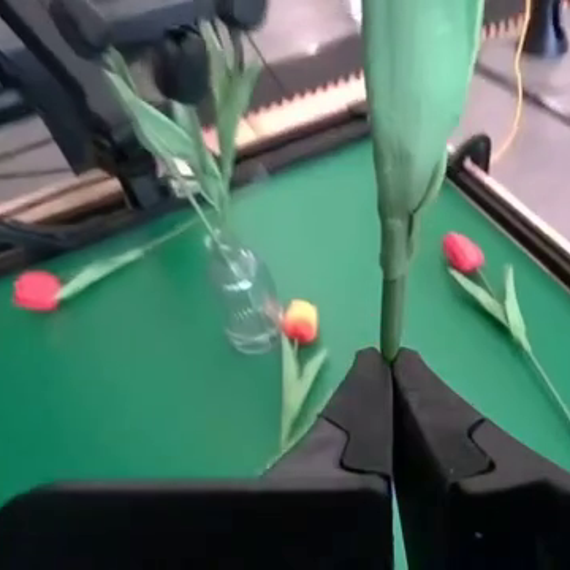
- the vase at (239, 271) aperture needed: 2.0 in.
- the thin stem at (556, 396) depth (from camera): 17.7 in.
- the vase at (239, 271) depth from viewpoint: 18.2 in.
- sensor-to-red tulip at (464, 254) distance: 21.8 in.
